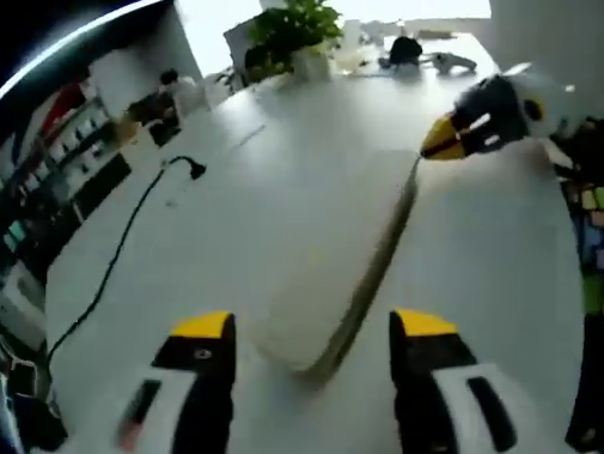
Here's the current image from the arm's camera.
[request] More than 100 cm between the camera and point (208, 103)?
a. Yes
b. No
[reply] a. Yes
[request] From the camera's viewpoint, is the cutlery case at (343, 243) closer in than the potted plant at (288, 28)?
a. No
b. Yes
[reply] b. Yes
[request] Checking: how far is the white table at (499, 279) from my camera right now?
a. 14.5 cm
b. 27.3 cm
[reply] a. 14.5 cm
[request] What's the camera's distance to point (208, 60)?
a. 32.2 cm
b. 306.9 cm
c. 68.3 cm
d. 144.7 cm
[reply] b. 306.9 cm
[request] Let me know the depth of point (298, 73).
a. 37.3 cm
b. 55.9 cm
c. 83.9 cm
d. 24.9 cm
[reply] c. 83.9 cm
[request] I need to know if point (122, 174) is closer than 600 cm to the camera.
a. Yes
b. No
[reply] a. Yes
